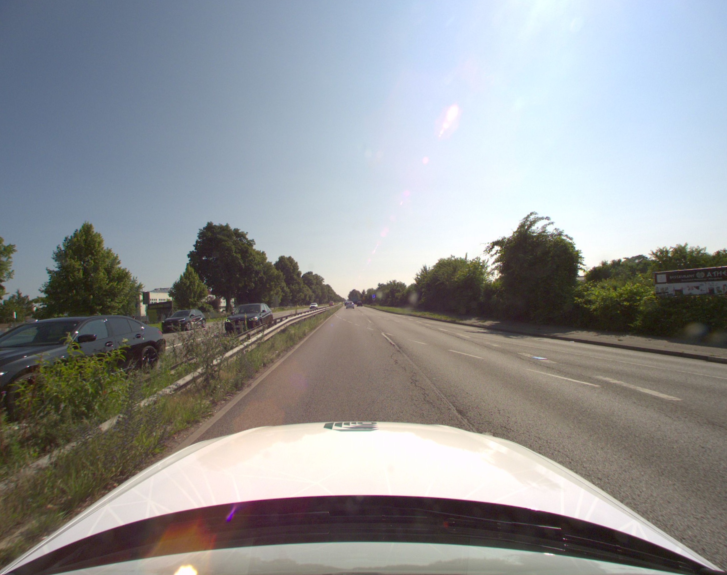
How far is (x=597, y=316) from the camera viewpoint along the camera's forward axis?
1642 centimetres

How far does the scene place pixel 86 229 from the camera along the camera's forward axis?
3090 centimetres

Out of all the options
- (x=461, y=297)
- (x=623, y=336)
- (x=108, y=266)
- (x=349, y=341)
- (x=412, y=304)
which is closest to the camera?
(x=349, y=341)

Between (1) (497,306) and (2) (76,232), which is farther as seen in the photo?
(2) (76,232)

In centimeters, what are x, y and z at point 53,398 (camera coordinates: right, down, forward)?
(-336, 118, 327)

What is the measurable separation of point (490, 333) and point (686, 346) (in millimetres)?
6611

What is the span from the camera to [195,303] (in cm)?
4434

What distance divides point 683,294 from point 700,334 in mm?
1735

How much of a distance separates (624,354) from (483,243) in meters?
12.5

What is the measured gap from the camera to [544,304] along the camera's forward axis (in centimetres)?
1952

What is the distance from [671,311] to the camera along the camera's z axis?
13469 millimetres

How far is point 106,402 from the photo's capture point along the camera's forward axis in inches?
137

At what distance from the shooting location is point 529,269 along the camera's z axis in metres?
20.0

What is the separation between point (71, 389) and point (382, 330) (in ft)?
46.4

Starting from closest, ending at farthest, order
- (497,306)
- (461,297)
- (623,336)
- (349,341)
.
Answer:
(349,341) < (623,336) < (497,306) < (461,297)

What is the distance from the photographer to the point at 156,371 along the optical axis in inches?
235

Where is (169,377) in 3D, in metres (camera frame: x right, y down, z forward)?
(-3.27, 1.50, 5.21)

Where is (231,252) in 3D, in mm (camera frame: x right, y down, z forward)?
(-22774, -5823, 54445)

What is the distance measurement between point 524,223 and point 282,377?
1911 centimetres

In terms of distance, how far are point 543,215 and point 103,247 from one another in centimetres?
3937

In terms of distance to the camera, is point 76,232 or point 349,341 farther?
point 76,232

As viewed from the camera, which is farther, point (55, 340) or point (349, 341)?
point (349, 341)

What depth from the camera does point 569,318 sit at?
60.1 ft
